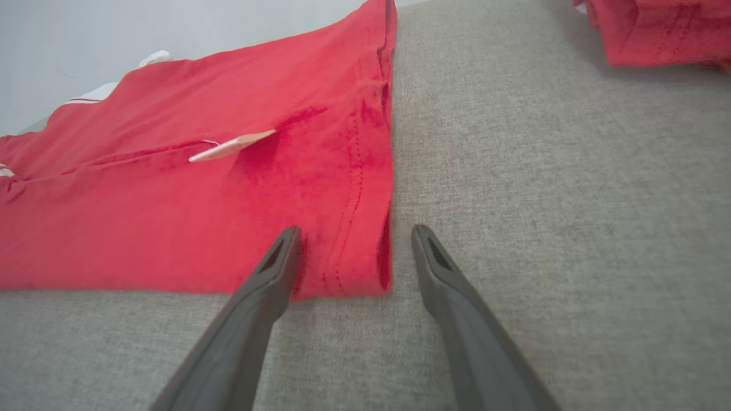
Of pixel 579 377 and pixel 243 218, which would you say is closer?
pixel 579 377

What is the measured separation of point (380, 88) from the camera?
148mm

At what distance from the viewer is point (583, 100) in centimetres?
11.9

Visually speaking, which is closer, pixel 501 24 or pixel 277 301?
pixel 277 301

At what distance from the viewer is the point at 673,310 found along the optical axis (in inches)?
2.86

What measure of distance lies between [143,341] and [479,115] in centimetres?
17.5

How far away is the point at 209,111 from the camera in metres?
0.206

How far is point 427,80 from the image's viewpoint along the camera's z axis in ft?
0.511

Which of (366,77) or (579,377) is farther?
(366,77)

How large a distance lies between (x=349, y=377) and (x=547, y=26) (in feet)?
0.702

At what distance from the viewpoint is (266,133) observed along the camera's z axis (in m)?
0.146

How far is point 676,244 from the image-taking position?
0.080 meters

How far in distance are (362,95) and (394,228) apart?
78 millimetres

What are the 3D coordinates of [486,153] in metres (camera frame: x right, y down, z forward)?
(0.050, -0.030, 0.116)

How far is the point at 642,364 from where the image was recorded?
0.069 metres

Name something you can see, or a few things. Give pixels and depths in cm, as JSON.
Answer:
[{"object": "garment", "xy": [172, 217], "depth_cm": 14.4}]

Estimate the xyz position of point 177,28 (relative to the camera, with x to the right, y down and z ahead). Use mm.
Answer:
(-311, -327, 444)

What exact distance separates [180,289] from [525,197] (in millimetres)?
146
